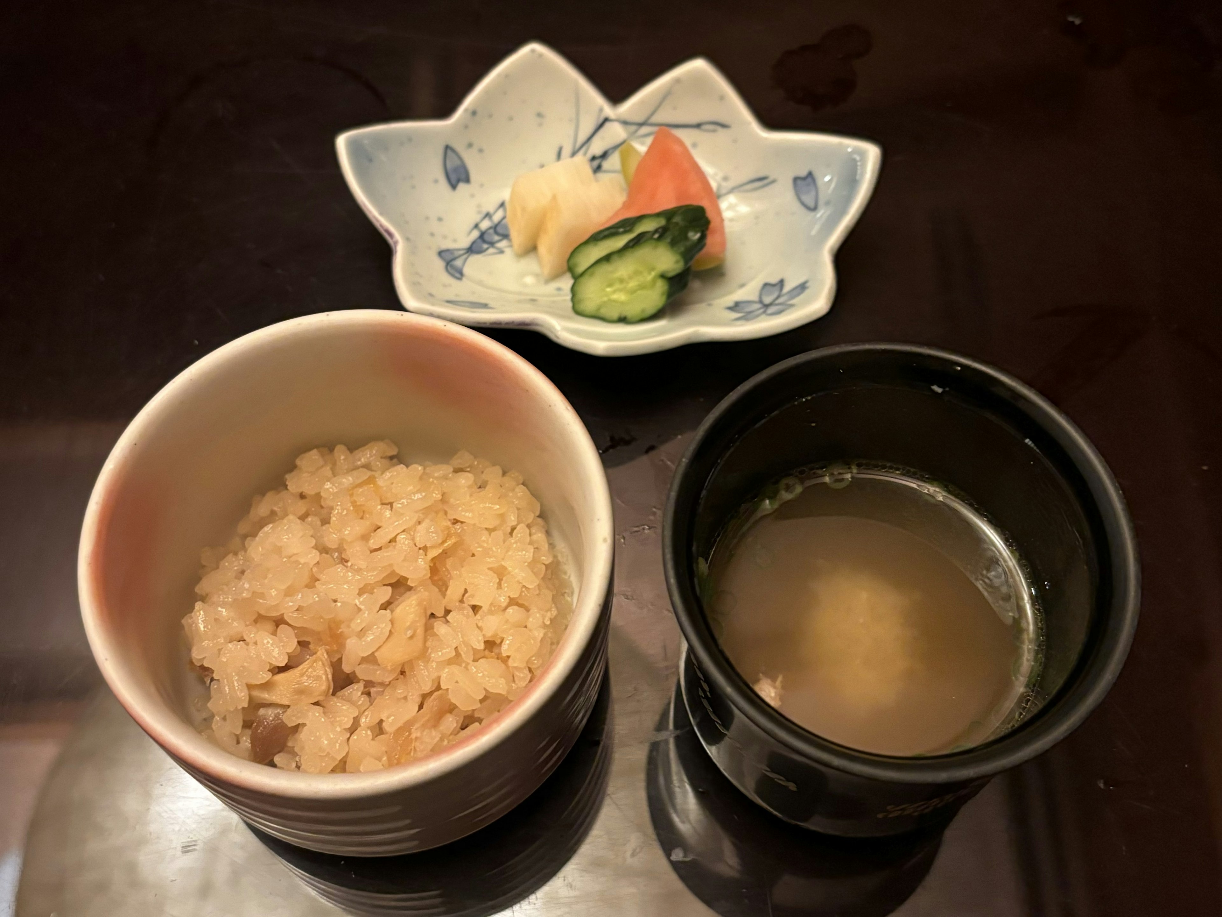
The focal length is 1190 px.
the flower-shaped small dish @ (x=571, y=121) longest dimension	14.7 centimetres
